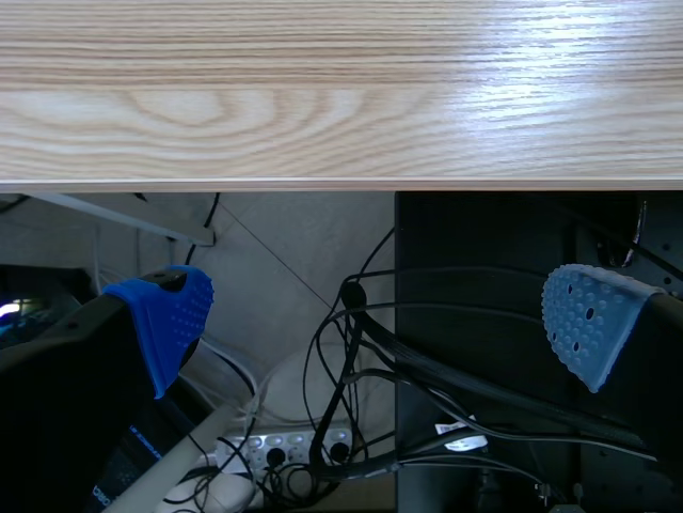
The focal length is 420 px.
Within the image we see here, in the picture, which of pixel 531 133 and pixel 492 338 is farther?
pixel 492 338

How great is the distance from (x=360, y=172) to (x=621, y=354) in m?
0.10

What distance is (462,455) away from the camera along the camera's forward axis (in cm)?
33.9

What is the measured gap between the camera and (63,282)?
2.283 ft

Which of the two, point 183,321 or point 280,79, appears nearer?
point 183,321

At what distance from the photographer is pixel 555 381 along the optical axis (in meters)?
0.37

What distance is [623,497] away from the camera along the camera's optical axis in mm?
353

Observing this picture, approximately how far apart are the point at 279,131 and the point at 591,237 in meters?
0.32

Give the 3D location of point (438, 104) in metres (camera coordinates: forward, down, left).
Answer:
(0.152, -0.059, -0.034)

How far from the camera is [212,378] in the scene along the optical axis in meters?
0.81

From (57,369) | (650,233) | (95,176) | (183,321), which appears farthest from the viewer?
(650,233)

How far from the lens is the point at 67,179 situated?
151 mm

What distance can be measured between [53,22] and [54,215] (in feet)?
2.68

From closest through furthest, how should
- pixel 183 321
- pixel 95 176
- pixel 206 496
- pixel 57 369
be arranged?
pixel 57 369 < pixel 183 321 < pixel 95 176 < pixel 206 496

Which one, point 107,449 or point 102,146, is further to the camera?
point 102,146

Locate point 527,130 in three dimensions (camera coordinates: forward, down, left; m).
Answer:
(0.152, -0.049, -0.067)

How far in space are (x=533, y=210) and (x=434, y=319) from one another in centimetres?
13.1

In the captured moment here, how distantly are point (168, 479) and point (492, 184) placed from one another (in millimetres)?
530

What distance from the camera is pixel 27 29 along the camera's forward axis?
155 mm

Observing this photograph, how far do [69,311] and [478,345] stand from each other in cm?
66.3

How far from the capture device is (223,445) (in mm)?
769

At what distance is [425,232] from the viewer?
0.37m

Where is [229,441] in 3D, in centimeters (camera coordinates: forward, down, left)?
(77.3, 32.8, 21.1)
